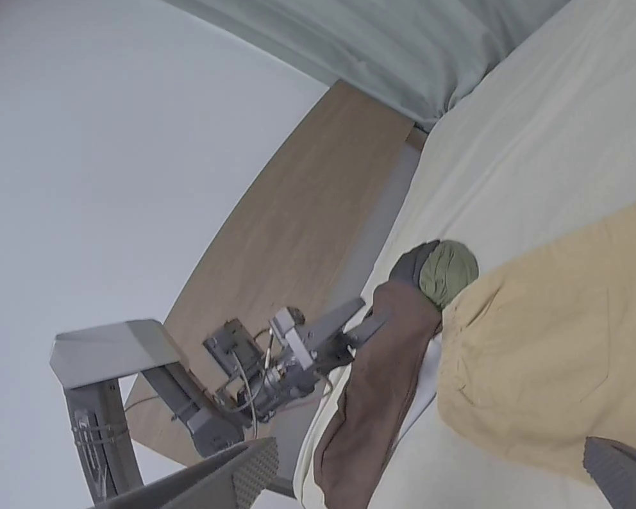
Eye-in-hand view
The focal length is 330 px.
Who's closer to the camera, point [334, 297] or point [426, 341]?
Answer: point [426, 341]
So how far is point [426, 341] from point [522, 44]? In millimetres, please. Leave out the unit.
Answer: 1061
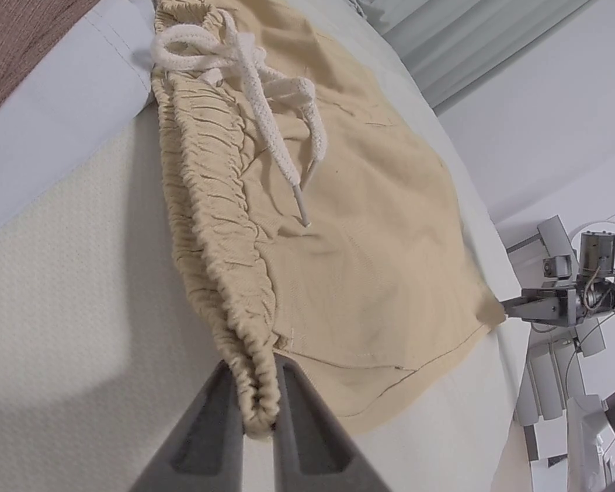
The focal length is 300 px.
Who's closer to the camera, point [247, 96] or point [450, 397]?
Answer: point [247, 96]
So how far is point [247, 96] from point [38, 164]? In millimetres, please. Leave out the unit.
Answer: 82
